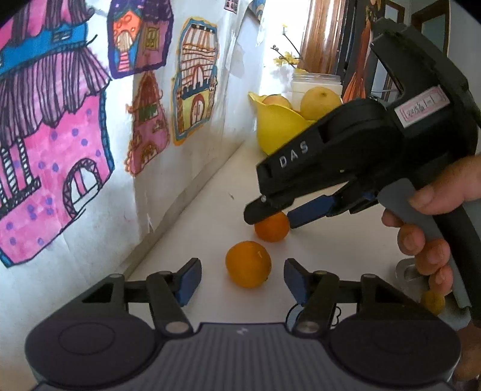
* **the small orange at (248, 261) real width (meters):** 0.032
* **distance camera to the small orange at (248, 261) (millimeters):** 149
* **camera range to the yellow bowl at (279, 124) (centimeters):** 29.0
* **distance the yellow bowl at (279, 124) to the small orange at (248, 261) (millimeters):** 212
